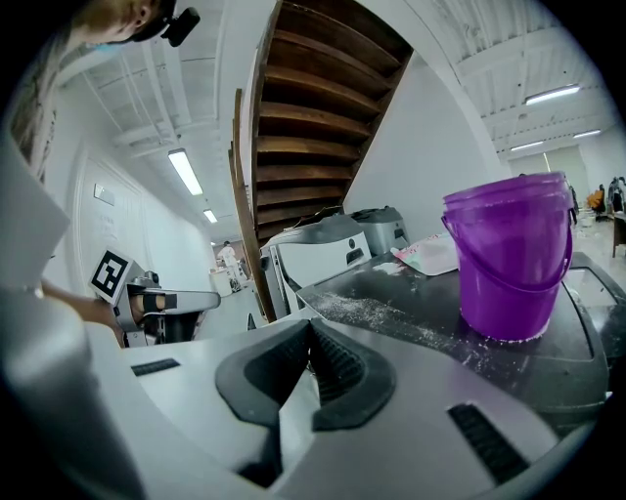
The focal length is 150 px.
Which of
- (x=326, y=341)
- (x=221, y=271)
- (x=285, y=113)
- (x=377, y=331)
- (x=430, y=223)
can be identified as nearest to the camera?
(x=326, y=341)

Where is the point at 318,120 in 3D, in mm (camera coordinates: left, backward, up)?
(-45, -973, 1048)

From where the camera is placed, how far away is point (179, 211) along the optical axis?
2.417 m

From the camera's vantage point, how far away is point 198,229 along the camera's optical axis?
355.1cm

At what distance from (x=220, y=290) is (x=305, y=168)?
4.115 meters

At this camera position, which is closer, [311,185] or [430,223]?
[430,223]

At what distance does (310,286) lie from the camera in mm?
465

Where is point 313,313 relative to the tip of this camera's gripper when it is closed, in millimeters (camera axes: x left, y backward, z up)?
(-8, -200, -89)

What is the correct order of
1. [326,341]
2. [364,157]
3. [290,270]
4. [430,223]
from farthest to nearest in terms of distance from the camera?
[364,157]
[430,223]
[290,270]
[326,341]

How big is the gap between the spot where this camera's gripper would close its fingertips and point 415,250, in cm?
39.5

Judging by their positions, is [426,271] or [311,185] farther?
[311,185]

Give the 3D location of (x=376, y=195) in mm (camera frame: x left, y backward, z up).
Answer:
(-680, -1465, 577)

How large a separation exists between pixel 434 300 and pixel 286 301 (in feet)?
2.520

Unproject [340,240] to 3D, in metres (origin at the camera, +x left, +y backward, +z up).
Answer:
(-0.137, -0.713, 0.042)

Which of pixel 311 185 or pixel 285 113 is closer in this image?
pixel 285 113

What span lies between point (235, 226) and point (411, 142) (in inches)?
181.77

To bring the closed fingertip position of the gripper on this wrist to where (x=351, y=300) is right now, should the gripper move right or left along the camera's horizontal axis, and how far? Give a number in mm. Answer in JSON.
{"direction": "right", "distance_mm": 91}

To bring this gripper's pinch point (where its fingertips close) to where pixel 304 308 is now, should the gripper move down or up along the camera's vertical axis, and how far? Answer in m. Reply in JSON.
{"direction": "down", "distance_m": 0.100}

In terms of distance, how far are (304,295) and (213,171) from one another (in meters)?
2.841

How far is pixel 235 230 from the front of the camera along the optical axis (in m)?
4.250

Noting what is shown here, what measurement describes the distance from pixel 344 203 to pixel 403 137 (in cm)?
105.1

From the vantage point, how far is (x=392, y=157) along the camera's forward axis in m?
1.180

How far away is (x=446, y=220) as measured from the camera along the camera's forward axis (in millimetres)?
151

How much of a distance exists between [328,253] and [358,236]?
24.0 centimetres

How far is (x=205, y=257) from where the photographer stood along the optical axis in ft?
12.374

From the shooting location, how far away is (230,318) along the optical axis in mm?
2303

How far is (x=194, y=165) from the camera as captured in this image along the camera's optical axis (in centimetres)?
176.0
